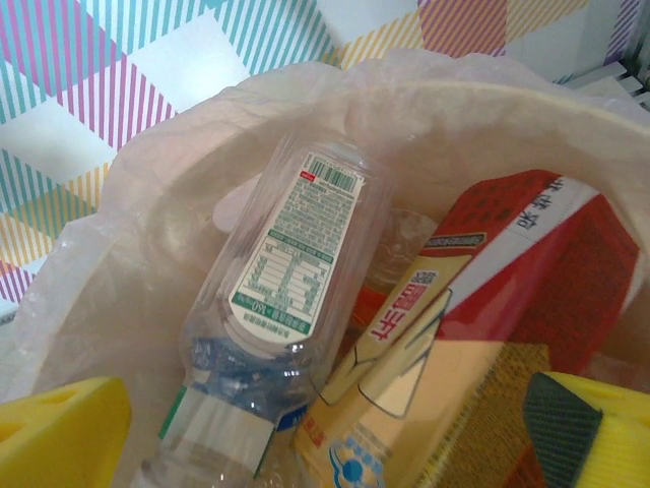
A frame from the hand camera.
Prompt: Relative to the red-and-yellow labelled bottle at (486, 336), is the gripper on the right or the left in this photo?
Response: left

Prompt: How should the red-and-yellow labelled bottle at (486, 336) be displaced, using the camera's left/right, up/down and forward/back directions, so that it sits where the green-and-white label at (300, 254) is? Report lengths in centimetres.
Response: left by 6.1 cm, then up by 2.6 cm, then forward by 2.2 cm

